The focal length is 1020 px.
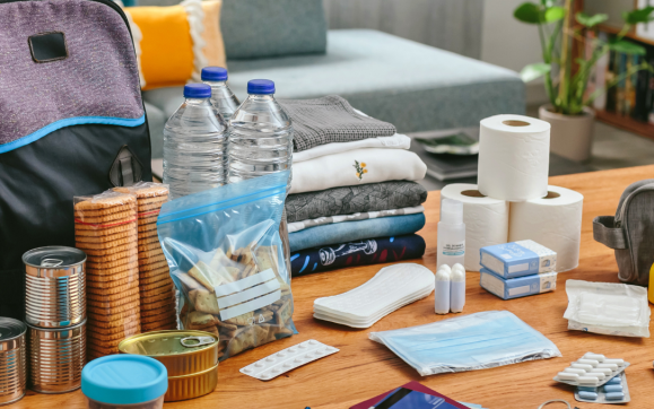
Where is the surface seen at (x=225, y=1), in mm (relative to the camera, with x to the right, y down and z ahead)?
(-350, -695, 3511)

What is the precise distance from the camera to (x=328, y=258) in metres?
1.32

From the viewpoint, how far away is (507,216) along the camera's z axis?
136 centimetres

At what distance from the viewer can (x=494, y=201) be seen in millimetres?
1339

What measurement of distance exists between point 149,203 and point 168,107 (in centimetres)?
200

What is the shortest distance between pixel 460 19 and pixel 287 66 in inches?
59.2

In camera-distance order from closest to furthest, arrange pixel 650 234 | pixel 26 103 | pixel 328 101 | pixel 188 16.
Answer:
pixel 26 103
pixel 650 234
pixel 328 101
pixel 188 16

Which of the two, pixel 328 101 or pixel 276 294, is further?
pixel 328 101

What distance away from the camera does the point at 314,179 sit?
1.30 m

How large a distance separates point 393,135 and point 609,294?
36 cm

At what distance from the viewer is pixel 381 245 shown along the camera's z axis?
136 cm

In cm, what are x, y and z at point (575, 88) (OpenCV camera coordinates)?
(99, -46, 410)

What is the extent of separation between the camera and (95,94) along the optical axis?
3.71ft

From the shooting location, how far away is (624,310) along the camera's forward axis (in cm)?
119

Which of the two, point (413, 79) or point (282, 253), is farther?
point (413, 79)

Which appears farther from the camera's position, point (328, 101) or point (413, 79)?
point (413, 79)

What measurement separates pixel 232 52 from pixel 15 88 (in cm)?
254

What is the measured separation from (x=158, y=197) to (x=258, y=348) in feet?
0.65

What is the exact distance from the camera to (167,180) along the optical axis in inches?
46.5

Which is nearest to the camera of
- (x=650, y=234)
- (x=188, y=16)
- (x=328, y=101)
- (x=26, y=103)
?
(x=26, y=103)

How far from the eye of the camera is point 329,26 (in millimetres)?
4521

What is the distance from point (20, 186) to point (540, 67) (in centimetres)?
330

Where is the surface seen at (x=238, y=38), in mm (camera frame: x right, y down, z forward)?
(-307, -575, 3555)
